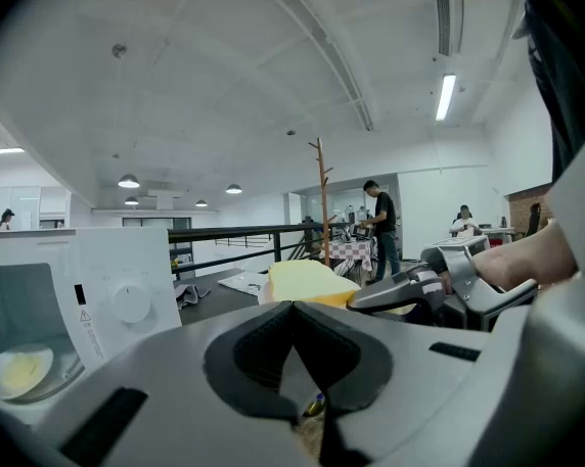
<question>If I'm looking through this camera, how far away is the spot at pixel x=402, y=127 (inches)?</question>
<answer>The depth is 113.8 in.</answer>
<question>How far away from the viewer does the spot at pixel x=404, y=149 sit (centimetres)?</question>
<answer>About 298.6 cm.</answer>
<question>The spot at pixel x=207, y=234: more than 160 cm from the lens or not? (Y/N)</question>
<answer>N</answer>
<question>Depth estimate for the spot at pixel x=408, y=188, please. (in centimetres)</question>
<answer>Depth: 312.8 cm.</answer>
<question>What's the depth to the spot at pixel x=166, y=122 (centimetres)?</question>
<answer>It's about 240.3 cm away.</answer>
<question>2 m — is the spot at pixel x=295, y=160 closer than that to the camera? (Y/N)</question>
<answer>N</answer>
